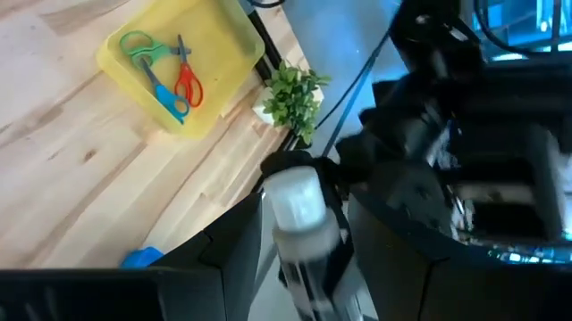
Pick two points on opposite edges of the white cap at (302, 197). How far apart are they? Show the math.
Physical span ~ 2.5 cm
Opposite edges: (272, 206), (321, 193)
Span in pixels = sqrt((321 - 272)**2 + (206 - 193)**2) = 51 px
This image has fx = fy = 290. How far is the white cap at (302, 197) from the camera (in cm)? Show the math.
Depth = focal length * physical span / span in pixels = 290 * 2.5 / 51 = 14.2 cm
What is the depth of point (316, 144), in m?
2.374
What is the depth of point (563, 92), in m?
0.176
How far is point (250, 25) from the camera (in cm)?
56.8
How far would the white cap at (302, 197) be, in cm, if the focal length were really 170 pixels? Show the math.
Depth = focal length * physical span / span in pixels = 170 * 2.5 / 51 = 8.3 cm
